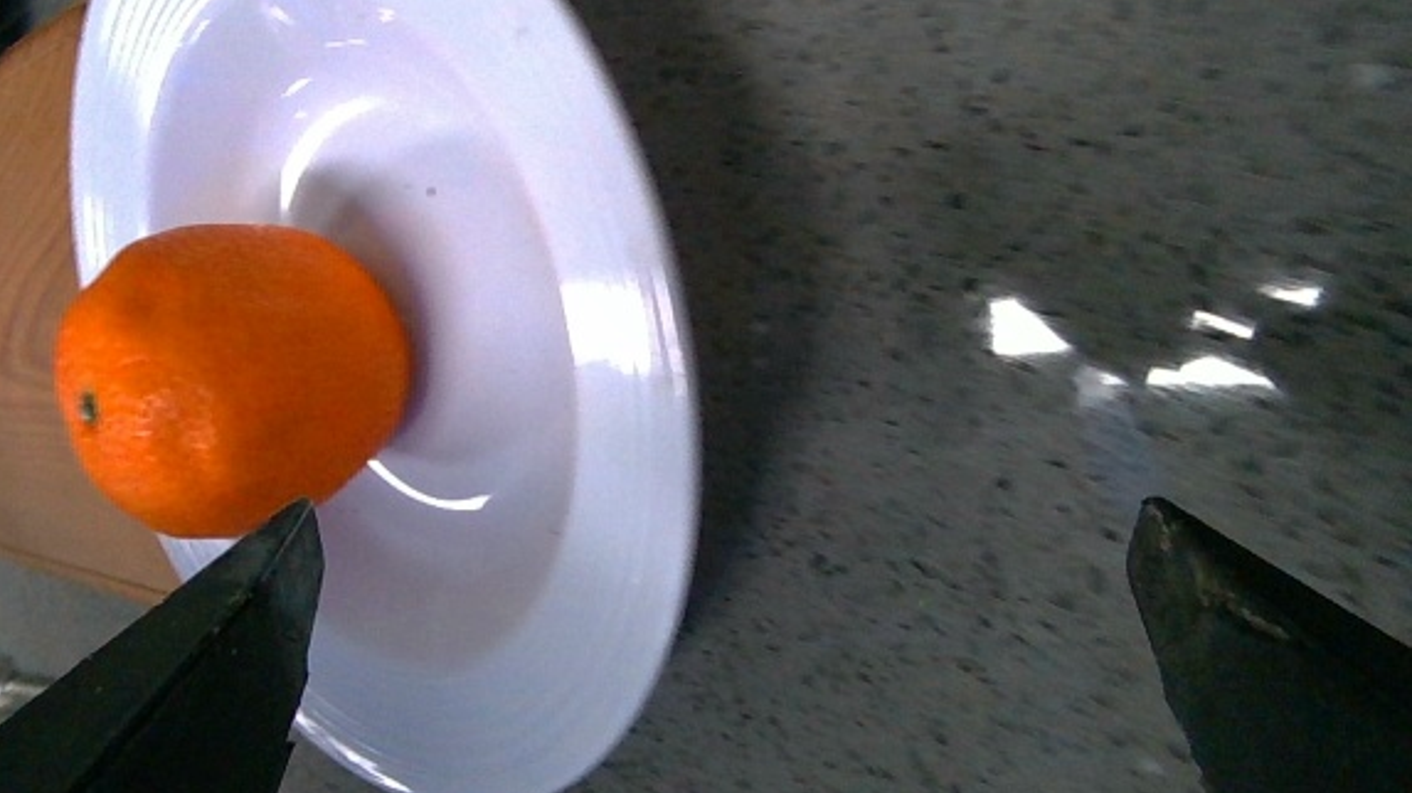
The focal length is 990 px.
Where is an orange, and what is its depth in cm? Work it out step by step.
Position in the image: (232, 365)
Edges: (73, 436), (391, 303)
Apparent size = sqrt((391 - 73)^2 + (436 - 303)^2) = 345 px
Real size ≈ 7.2 cm
Distance from the camera = focal length * real size / apparent size = 990 * 7.2 / 345 = 20.7 cm
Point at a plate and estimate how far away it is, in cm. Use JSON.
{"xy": [331, 48], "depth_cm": 21.9}
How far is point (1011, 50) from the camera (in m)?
0.14
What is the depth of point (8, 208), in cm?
37.2
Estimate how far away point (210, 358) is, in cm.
19.3
